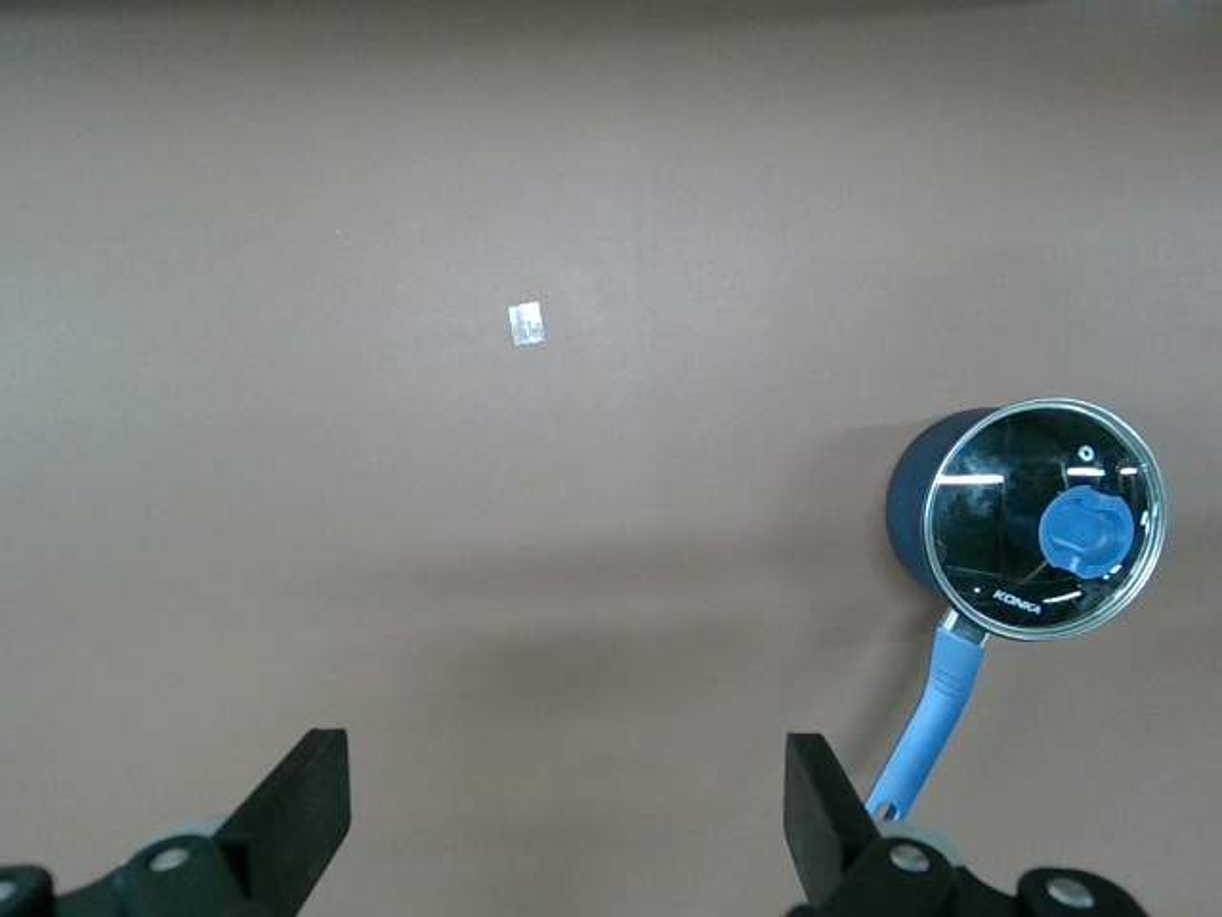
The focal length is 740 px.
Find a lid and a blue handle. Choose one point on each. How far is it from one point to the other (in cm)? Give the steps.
Lid: pixel (1045, 520), depth ≈ 47.7 cm
Blue handle: pixel (957, 654), depth ≈ 52.5 cm
Difference across the image ≈ 10.5 cm
Depth difference = 52.5 − 47.7 = 4.8 cm
Straight-line distance = √(difference across the image² + depth difference²) = √(10.5² + 4.8²) = 11.5 cm
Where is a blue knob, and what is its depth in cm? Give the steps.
Position in the image: (1089, 530)
Opposite edges: (1042, 513), (1129, 549)
Span in pixels = √((1129 − 1042)² + (549 − 513)²) = 94 px
Physical span ≈ 6.0 cm
Depth = focal length × physical span / span in pixels = 740 × 6.0 / 94 = 47.2 cm
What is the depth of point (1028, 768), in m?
0.617
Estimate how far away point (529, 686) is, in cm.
60.2
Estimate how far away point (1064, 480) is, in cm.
52.6
